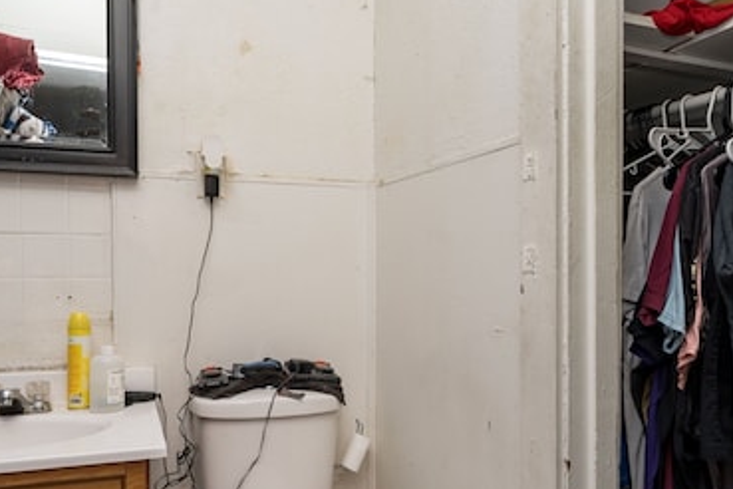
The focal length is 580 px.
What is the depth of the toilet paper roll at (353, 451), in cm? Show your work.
Edges: (364, 434), (347, 471)
Real size ~ 11.4 cm
Apparent size = sqrt((364 - 347)**2 + (471 - 434)**2) = 41 px
Depth = focal length * real size / apparent size = 580 * 11.4 / 41 = 161.3 cm
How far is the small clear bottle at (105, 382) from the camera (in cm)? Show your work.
Edges: (107, 344), (106, 412)
Real size ~ 15.9 cm
Apparent size = sqrt((107 - 106)**2 + (412 - 344)**2) = 68 px
Depth = focal length * real size / apparent size = 580 * 15.9 / 68 = 135.6 cm
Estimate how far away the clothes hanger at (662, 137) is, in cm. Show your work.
Edges: (664, 101), (664, 165)
Real size ~ 15.7 cm
Apparent size = 165 - 101 = 64 px
Depth = focal length * real size / apparent size = 580 * 15.7 / 64 = 142.3 cm
